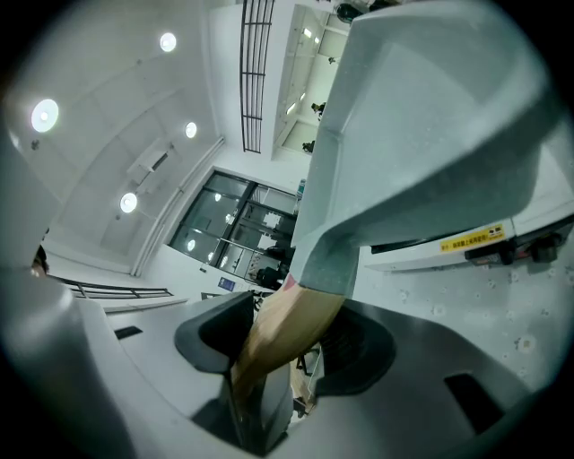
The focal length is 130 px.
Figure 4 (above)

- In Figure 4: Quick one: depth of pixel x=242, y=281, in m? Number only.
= 3.94
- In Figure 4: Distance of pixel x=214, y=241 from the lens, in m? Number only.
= 4.54
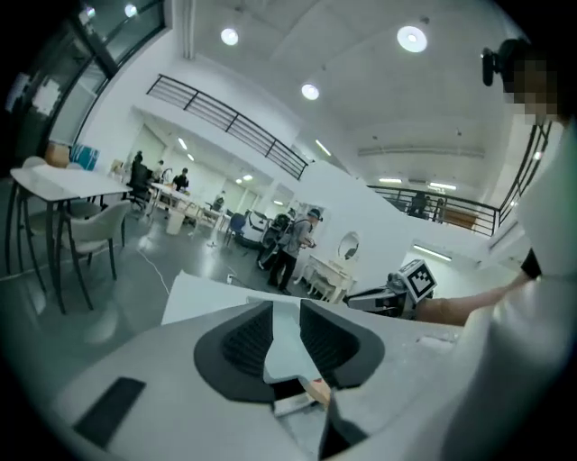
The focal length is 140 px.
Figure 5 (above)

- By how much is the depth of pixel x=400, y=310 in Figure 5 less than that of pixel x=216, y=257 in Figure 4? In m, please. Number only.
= 4.08
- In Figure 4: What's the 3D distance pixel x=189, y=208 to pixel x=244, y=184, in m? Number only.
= 2.49
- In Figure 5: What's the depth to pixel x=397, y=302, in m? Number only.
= 0.21
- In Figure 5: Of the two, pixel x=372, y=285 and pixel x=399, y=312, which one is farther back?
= pixel x=372, y=285
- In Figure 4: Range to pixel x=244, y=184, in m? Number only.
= 5.61
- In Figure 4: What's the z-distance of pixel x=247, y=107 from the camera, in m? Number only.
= 3.64
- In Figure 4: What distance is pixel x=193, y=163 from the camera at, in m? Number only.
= 4.59
